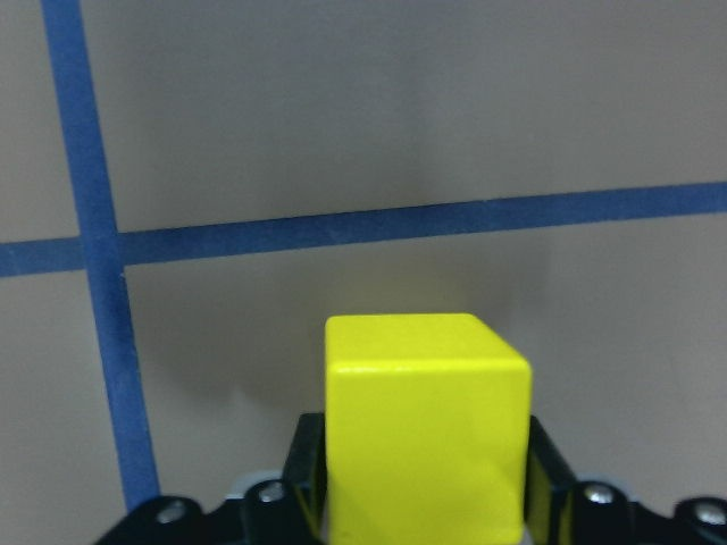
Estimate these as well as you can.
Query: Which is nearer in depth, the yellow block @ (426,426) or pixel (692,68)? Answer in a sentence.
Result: Of the yellow block @ (426,426) and pixel (692,68), the one in front from the camera's view is the yellow block @ (426,426).
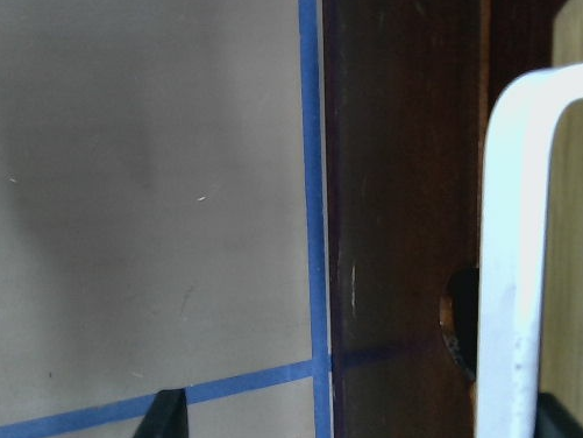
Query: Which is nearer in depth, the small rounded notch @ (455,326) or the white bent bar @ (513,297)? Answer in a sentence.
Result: Of the small rounded notch @ (455,326) and the white bent bar @ (513,297), the one in front from the camera's view is the white bent bar.
